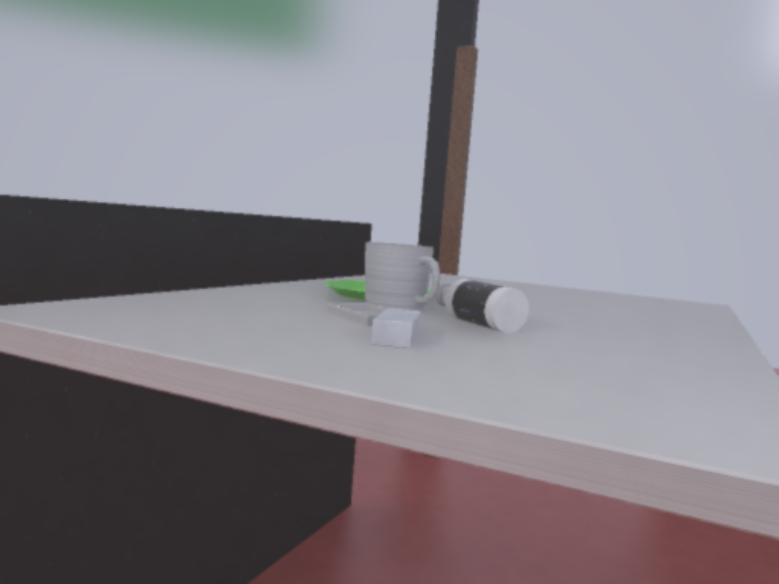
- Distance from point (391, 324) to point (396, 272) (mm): 215
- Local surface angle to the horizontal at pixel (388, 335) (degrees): 90
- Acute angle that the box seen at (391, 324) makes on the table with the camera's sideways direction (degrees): 81
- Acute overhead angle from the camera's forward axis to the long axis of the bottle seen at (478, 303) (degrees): 29
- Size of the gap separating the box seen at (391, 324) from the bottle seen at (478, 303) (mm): 88
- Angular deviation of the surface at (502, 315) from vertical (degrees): 1
